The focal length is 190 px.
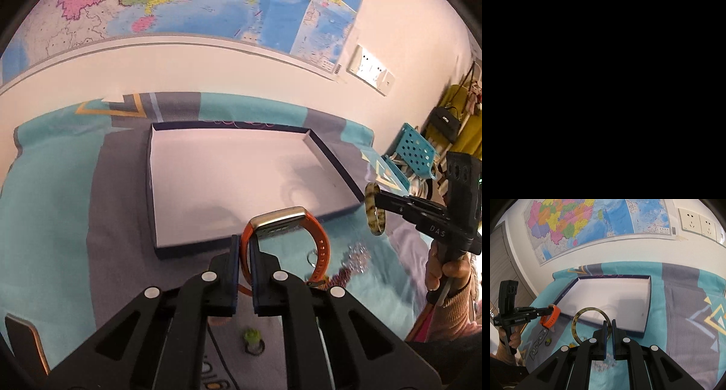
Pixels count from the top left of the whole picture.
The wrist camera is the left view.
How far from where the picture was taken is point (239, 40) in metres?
0.24

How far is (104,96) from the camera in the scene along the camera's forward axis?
227mm

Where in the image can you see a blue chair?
(417, 153)

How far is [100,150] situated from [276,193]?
26.5cm

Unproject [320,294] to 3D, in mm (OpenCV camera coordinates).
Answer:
(37, 47, 72)

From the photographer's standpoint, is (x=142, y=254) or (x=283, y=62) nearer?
(x=142, y=254)

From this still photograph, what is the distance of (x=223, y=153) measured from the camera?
267mm

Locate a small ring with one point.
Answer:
(312, 258)

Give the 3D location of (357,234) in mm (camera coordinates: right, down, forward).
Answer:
(174, 63, 238)

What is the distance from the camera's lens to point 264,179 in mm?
255

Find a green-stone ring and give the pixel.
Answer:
(253,345)

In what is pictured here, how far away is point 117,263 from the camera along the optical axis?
0.14 m

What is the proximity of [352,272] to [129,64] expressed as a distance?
0.46m

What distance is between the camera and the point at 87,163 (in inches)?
7.51

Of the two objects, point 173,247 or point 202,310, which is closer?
point 202,310

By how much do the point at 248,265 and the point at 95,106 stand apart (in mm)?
345

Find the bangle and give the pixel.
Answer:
[372,210]

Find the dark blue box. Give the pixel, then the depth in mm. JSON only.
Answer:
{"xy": [193, 251], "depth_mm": 156}

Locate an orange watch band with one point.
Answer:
[320, 243]

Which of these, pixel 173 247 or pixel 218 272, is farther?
pixel 173 247

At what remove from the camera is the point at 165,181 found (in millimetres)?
209

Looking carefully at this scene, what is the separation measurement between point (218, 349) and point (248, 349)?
0.03 m

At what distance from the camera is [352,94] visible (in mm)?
404
